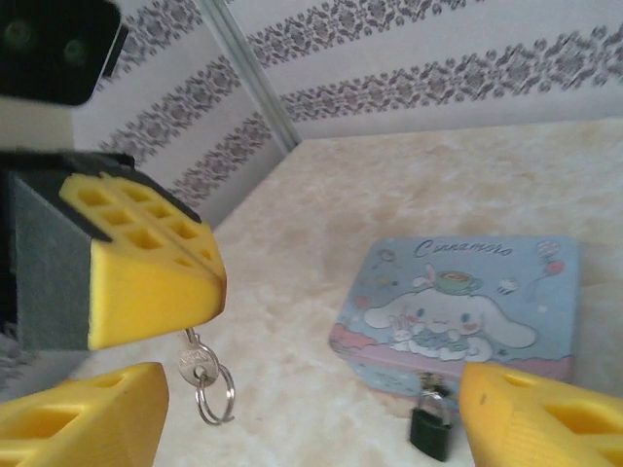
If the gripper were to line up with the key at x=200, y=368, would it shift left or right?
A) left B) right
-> A) left
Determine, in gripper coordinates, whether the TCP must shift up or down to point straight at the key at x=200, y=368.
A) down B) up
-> A) down
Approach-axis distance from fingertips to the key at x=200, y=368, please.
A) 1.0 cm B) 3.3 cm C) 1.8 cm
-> B) 3.3 cm
